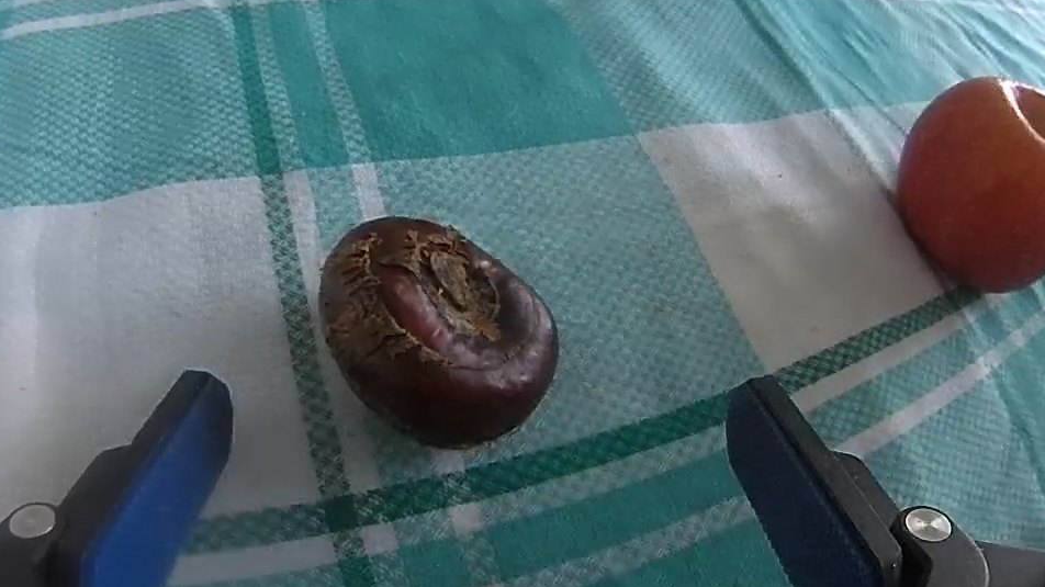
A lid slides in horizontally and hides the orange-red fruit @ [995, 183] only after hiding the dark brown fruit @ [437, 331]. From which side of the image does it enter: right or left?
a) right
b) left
b
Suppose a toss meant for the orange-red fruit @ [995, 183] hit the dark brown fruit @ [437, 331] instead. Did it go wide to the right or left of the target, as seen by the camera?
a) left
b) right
a
